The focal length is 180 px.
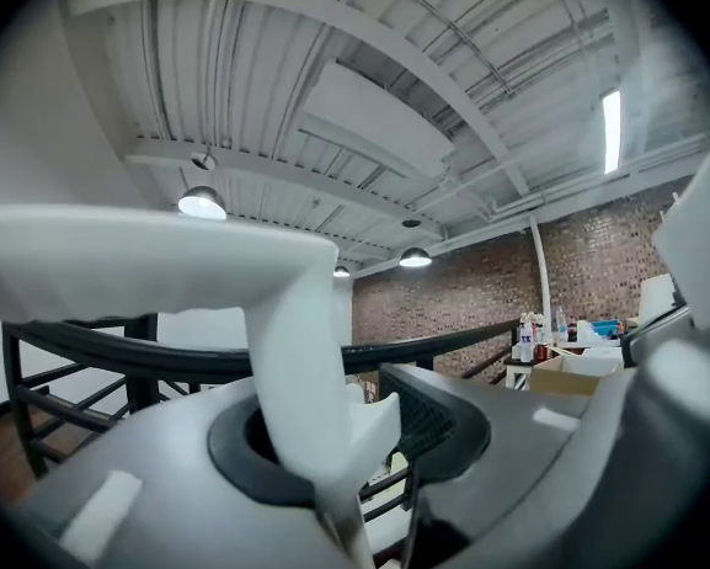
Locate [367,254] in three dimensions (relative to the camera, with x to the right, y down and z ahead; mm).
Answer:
(354, -859, 5255)

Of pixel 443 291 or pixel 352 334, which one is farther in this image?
pixel 352 334

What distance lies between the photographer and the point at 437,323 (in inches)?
155.53

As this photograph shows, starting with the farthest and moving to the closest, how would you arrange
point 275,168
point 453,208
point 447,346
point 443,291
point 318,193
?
point 443,291, point 453,208, point 318,193, point 275,168, point 447,346

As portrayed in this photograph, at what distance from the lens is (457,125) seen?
1521 mm

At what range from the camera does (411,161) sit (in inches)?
70.45

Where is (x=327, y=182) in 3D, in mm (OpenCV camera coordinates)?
(-378, -1460, 2446)

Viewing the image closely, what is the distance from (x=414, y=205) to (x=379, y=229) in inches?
47.34

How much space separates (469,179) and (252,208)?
3803 mm

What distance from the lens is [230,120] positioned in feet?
4.423

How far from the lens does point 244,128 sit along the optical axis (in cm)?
150.2

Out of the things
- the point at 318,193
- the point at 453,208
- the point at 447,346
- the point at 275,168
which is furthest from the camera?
the point at 453,208

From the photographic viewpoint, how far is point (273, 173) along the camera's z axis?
2035mm

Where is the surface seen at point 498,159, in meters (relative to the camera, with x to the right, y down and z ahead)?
(1.697, -1.421, 1.613)

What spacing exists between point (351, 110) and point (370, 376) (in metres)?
6.124

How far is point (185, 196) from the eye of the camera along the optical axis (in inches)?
48.03

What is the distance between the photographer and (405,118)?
4.160ft

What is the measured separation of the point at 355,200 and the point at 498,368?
3.806 m

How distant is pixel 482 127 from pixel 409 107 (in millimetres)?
795

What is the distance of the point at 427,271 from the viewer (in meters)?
4.312

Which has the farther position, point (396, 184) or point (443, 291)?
point (443, 291)

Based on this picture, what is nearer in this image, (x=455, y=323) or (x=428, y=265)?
(x=455, y=323)

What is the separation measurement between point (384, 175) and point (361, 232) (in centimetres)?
198.6
